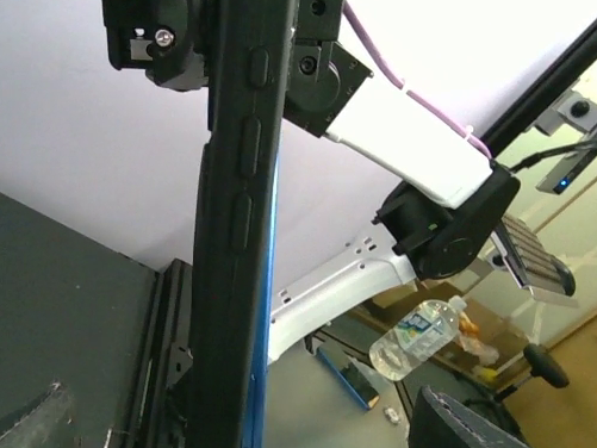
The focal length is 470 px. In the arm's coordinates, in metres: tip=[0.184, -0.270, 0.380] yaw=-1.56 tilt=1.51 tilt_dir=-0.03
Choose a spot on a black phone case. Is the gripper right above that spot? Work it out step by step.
Black phone case: at (257, 1)
Where the gripper would land: (228, 433)
Offset right in the image ≈ -0.040 m (as if seen from straight overhead; perspective puts the point's pixel right of the landing spot)
Offset up in the image ≈ 0.023 m
Image right, in the arm's axes = (cos(yaw), sin(yaw)) = (cos(-1.56), sin(-1.56)) = (0.011, -1.000)
Image up, in the arm's axes = (-sin(yaw), cos(yaw)) = (1.000, 0.011)
Move = offset right × image right + offset up × image up = -0.040 × (0.011, -1.000) + 0.023 × (1.000, 0.011) = (0.023, 0.040) m
Goal = tip + move = (0.184, -0.270) + (0.023, 0.040) = (0.207, -0.230) m
Distance to move = √(0.023² + 0.040²) = 0.046 m
Lined up (within 0.02 m)? 0.046 ≥ 0.02, so no
